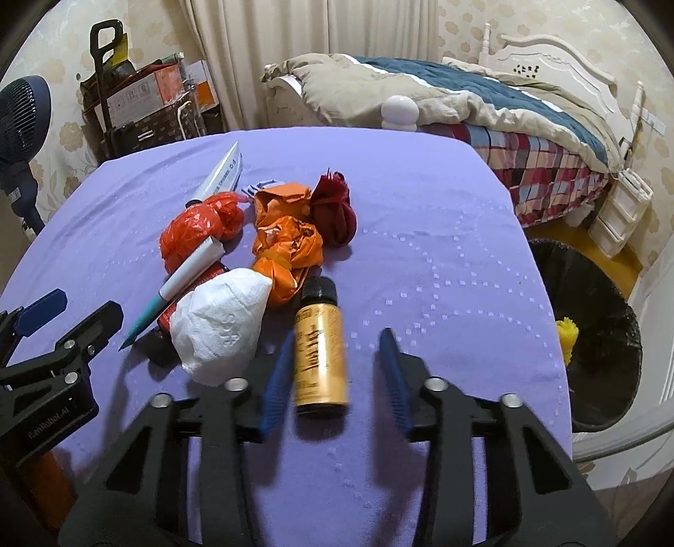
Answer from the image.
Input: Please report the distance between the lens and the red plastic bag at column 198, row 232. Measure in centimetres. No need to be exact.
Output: 14 centimetres
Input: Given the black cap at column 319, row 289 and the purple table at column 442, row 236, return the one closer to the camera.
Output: the black cap
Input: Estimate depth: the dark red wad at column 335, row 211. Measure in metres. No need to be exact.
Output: 0.16 metres
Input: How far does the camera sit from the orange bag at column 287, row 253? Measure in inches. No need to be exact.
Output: 5 inches
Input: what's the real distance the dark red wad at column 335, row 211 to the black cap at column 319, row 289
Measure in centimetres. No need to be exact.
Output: 6 centimetres
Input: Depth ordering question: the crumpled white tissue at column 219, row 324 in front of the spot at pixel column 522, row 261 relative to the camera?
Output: yes
